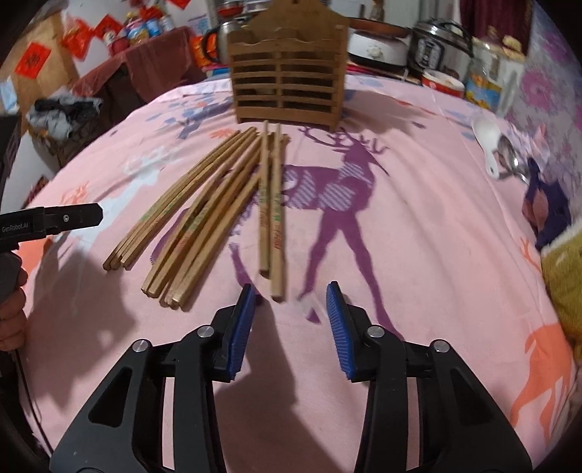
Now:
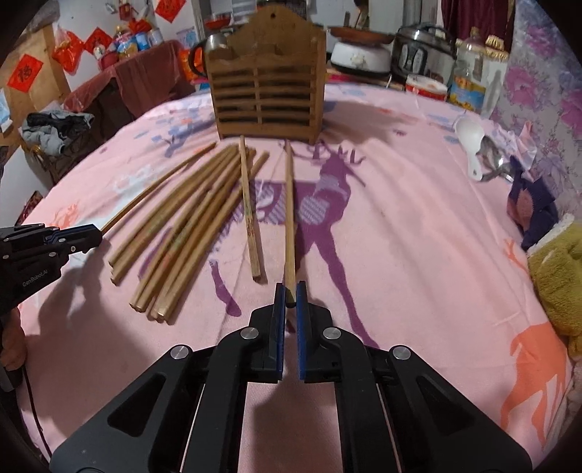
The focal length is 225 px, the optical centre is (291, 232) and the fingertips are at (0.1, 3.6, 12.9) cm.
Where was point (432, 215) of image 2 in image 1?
[454, 207]
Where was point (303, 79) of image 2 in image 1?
[326, 66]
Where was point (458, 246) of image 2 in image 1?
[478, 240]
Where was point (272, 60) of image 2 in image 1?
[295, 45]
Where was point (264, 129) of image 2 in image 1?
[284, 114]
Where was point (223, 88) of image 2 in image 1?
[243, 71]
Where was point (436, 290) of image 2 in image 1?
[457, 283]
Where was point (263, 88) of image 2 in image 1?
[284, 72]
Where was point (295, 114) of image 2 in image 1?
[316, 100]
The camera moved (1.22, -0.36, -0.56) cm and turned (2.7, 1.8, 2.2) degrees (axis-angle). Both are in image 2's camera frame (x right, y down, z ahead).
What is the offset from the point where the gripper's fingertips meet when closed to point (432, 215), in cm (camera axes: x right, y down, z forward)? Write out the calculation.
In image 1: (454, 207)
Lens distortion: too large to triangulate
Depth by eye ≈ 16.7 cm
Right of the camera ≈ 12.2 cm
Down from the camera ≈ -1.5 cm
Offset = (right, down, depth) − fingertips = (12.2, -1.5, 16.7) − (0.1, 3.6, 12.9) = (12.1, -5.1, 3.8) cm
Is that point where the fingertips would close? no
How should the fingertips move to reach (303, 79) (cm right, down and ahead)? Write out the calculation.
In image 1: (326, 66)
Lens distortion: too large to triangulate
Depth by eye ≈ 21.1 cm
Right of the camera ≈ 1.3 cm
Down from the camera ≈ -17.2 cm
Offset = (right, down, depth) − fingertips = (1.3, -17.2, 21.1) − (0.1, 3.6, 12.9) = (1.2, -20.8, 8.2) cm
Is that point where the fingertips would close? no
